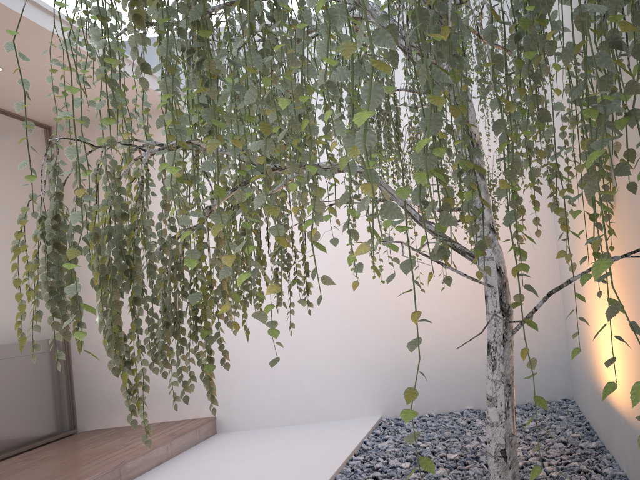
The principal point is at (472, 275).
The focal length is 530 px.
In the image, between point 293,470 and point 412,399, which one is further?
point 293,470

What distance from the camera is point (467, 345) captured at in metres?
4.05

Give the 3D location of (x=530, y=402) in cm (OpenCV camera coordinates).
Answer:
(50, 97, 402)

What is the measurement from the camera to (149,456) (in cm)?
333

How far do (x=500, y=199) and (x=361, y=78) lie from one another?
0.66m

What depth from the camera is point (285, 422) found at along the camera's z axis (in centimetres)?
411

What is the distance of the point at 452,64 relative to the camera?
0.74 meters

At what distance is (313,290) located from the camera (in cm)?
411

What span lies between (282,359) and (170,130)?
3016mm

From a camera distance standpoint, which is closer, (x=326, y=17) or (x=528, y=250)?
(x=326, y=17)

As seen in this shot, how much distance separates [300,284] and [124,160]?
0.71 meters

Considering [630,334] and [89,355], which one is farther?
[89,355]

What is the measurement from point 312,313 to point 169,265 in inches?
111

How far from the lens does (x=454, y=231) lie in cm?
407

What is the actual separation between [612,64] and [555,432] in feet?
9.39

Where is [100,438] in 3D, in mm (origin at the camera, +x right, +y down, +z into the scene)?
(-2652, 1185, 3823)

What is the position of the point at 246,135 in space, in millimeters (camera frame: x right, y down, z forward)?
(-597, -374, 1401)

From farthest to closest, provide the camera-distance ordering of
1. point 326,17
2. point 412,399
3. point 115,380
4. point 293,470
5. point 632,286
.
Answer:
1. point 115,380
2. point 293,470
3. point 632,286
4. point 412,399
5. point 326,17

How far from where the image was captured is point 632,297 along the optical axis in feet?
6.51

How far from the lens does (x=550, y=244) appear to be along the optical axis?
13.2 feet

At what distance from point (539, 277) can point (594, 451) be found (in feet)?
5.09

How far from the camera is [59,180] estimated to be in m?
1.22

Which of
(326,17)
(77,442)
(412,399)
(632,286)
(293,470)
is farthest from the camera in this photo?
(77,442)
